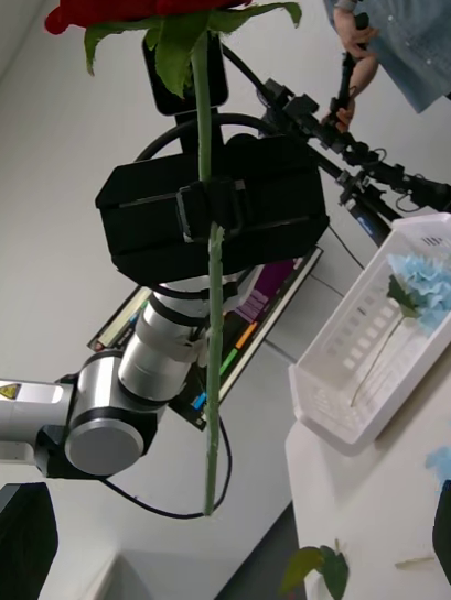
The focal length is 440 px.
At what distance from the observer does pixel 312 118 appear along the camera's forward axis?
103.2 centimetres

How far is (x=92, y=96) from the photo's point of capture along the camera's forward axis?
2.281 m

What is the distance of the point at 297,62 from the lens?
2.168 metres

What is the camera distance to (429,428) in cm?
54.2

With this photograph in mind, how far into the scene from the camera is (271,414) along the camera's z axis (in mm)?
2543

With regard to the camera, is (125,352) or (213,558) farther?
(213,558)

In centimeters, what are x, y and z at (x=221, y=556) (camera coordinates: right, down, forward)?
(-2.6, 158.5, 272.6)

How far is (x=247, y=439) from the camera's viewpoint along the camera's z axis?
8.453ft

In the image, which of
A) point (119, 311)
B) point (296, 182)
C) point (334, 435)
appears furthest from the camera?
point (119, 311)

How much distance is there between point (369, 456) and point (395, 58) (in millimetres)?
1326

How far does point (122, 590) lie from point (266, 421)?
1.434 m

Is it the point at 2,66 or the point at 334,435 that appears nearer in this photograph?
the point at 334,435

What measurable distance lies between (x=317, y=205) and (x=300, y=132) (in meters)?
0.952

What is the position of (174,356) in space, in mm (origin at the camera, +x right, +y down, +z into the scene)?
(-51, 56, 440)

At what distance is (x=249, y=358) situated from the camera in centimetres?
208.0

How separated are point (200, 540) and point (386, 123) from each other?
2.656 m

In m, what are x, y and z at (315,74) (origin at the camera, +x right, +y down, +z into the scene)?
(0.466, -1.169, 2.167)

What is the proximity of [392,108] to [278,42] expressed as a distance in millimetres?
687

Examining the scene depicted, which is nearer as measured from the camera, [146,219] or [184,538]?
[146,219]

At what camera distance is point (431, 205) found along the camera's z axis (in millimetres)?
1055

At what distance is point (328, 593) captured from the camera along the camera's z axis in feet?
1.749

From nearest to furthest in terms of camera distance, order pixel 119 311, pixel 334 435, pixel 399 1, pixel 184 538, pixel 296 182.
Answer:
pixel 296 182, pixel 334 435, pixel 399 1, pixel 119 311, pixel 184 538

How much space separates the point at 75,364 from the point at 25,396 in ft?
6.933
